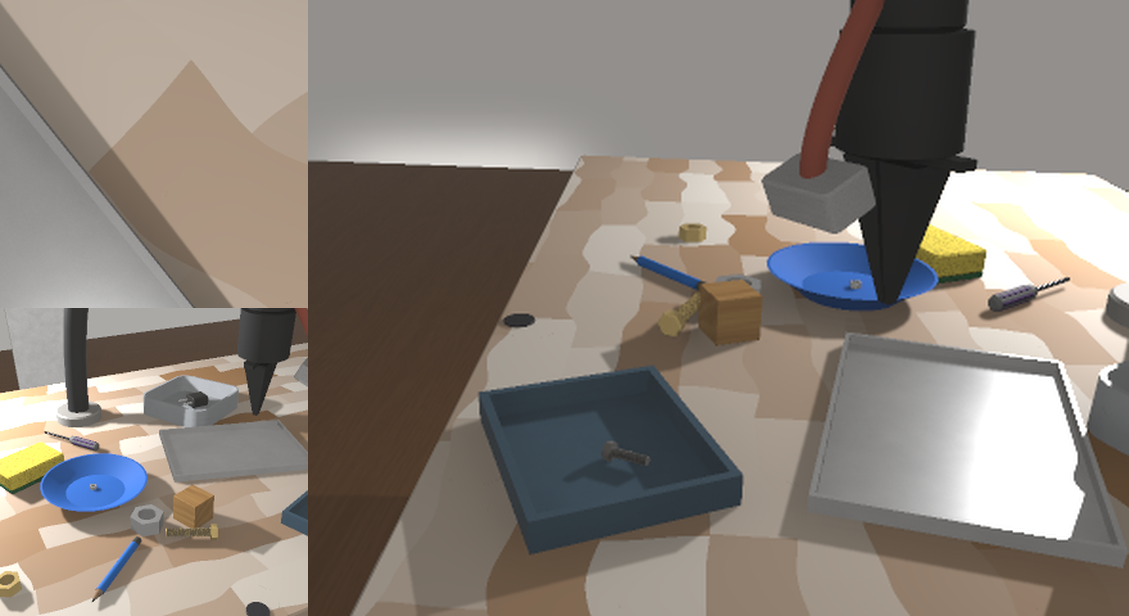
Relative to the camera, pixel x=258, y=243 sits at a depth of 19.1 centimetres.
The 3D distance between pixel x=30, y=278 and pixel x=216, y=258 comes to 7.0 centimetres.
Pixel x=30, y=278 has a depth from the camera of 16.6 centimetres.
From where the picture was taken, pixel x=72, y=210 is about 16.3 centimetres away.
The distance between the lens and pixel x=122, y=186 is 16.9 centimetres.
In camera coordinates, pixel x=190, y=146 has a depth of 17.2 centimetres.
